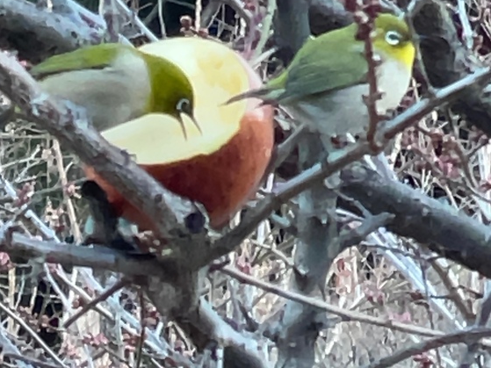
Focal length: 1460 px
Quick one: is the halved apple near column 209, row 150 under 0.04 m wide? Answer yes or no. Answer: no
